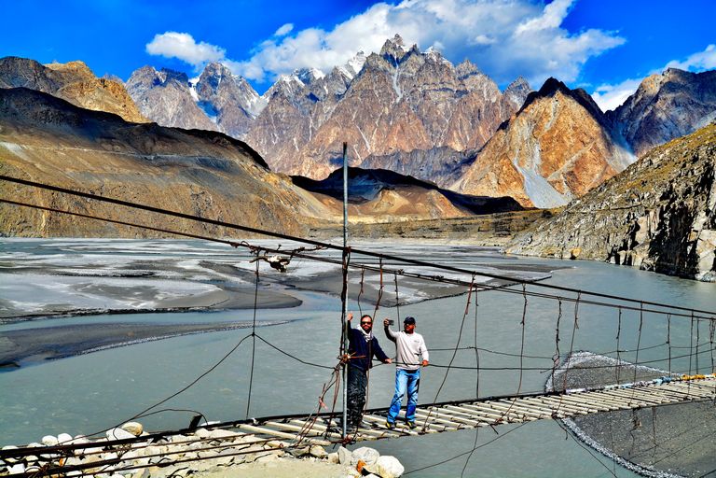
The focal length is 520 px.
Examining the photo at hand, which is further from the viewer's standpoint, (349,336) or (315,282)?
(315,282)

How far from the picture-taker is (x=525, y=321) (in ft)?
78.3

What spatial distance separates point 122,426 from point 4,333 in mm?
11906

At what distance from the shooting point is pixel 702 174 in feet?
166

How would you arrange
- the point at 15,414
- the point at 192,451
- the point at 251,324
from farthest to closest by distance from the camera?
the point at 251,324 > the point at 15,414 > the point at 192,451

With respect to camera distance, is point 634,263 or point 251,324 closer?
point 251,324

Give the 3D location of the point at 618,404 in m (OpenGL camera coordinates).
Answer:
(5.61, -3.56, -11.23)

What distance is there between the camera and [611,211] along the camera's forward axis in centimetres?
6588

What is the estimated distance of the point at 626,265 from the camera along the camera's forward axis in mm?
57688

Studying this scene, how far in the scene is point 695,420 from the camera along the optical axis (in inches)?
462

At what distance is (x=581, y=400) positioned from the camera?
38.1ft

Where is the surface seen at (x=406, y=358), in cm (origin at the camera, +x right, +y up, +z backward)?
(81, -197, -865)

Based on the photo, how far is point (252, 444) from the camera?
8812mm

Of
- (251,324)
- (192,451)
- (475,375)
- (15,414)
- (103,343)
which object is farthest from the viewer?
(251,324)

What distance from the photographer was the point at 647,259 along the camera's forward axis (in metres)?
54.1

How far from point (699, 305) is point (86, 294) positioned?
32601 mm

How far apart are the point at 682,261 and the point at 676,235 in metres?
4.11

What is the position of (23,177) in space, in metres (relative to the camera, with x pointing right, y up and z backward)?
(-48.31, 8.83, -75.38)

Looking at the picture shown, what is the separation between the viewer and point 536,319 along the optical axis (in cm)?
2459

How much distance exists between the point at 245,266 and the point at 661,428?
38788 mm

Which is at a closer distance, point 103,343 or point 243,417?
point 243,417

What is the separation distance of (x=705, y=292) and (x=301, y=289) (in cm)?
2621

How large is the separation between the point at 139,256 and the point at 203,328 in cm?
3459
